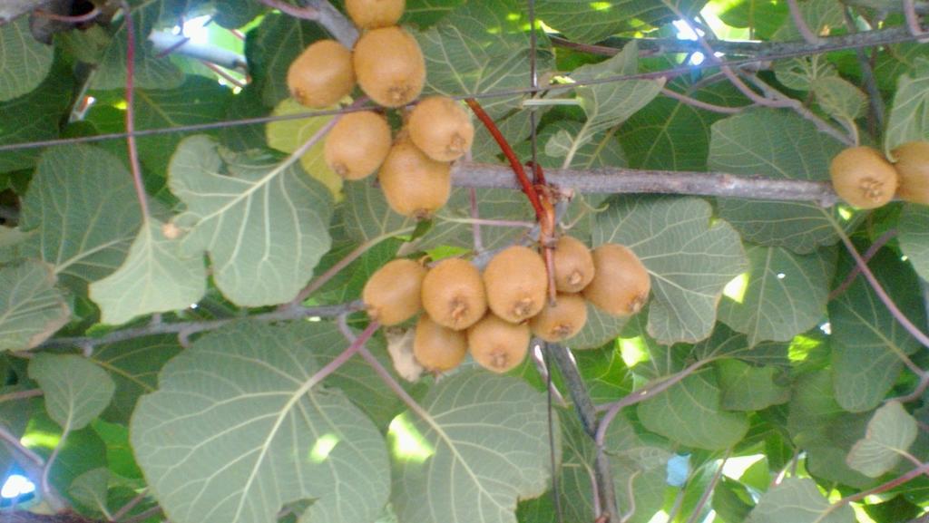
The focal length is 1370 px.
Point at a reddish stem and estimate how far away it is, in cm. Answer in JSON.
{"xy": [509, 157], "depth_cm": 96.1}
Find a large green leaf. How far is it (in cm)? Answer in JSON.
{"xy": [250, 219], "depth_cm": 97.5}
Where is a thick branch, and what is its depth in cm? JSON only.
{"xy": [656, 183], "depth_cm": 104.2}
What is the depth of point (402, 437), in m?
1.10
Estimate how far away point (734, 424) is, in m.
1.33
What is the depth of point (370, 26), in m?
0.92
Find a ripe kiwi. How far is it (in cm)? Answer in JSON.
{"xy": [414, 180], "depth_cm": 91.0}
